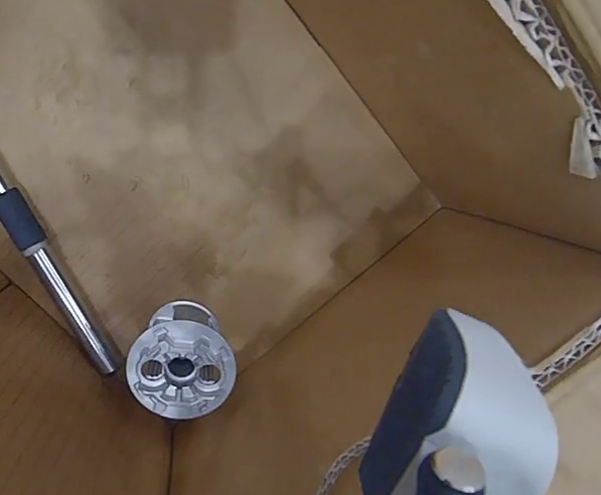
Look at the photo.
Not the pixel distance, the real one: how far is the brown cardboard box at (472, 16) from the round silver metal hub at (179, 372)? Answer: Around 19.6 centimeters.
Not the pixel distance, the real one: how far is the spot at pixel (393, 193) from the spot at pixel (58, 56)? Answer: Around 20.2 centimeters.
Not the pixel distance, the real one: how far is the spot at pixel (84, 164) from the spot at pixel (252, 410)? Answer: Around 16.8 centimeters.
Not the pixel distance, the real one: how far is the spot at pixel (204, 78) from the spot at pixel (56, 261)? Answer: Around 13.5 centimeters.
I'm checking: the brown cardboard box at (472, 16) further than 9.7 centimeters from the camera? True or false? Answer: True
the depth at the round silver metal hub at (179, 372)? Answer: Around 24.7 centimeters.
